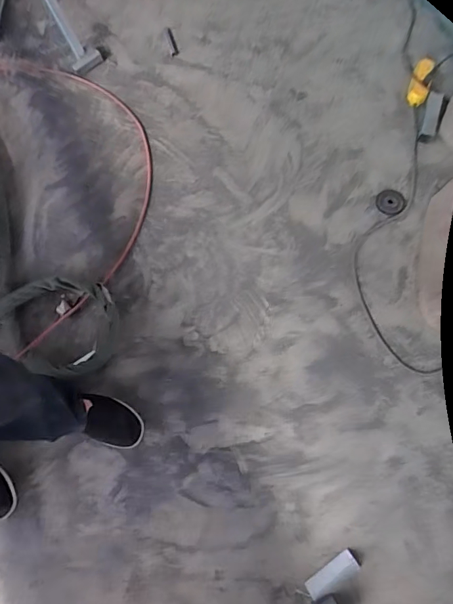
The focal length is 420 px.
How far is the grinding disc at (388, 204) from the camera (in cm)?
120.0
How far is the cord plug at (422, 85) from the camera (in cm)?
129.6
